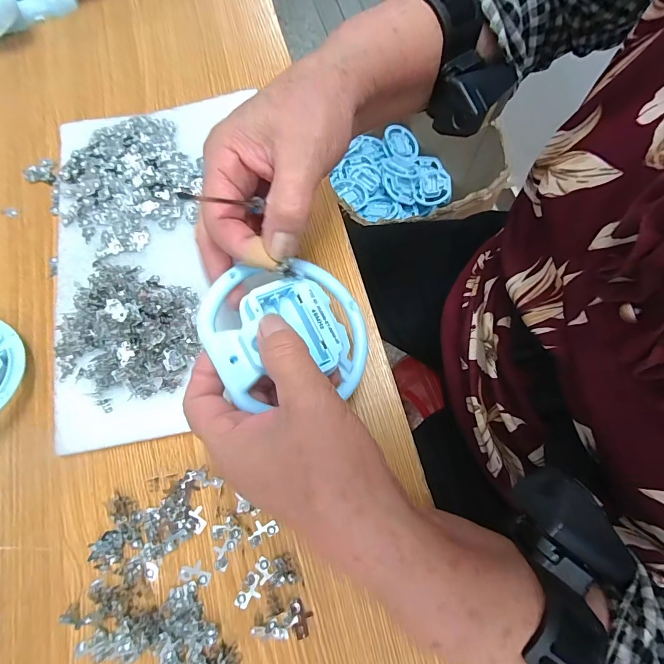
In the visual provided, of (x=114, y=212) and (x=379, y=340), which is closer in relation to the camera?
(x=379, y=340)

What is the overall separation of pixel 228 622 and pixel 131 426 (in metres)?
0.144

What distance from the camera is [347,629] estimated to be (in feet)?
0.726

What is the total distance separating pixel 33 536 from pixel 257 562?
0.155 m

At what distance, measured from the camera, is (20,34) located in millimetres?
425

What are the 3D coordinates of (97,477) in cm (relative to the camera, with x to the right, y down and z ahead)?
(-16.5, 10.4, 26.4)

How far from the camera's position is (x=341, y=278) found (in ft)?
0.993

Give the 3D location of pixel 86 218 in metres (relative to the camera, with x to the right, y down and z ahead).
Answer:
(-0.207, -0.095, 0.329)

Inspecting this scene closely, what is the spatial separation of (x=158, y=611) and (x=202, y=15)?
56.5cm

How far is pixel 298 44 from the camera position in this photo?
1.525 m

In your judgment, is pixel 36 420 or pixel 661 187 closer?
pixel 661 187

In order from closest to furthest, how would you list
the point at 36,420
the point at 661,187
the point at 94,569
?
1. the point at 661,187
2. the point at 94,569
3. the point at 36,420

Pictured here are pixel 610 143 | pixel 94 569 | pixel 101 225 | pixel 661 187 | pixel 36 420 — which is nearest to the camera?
pixel 661 187

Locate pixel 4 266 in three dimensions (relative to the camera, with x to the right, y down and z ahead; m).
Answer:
(-0.280, -0.055, 0.333)

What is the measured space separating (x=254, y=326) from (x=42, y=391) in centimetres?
19.9

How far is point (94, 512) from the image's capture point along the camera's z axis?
25.5 cm

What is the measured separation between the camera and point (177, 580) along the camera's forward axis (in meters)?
0.237

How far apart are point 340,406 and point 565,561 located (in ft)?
0.454

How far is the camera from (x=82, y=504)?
258 millimetres

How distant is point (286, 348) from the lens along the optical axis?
0.580ft

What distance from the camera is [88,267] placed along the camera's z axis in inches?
12.20

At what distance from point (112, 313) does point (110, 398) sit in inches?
2.40

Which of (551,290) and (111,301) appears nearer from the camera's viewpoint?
(551,290)
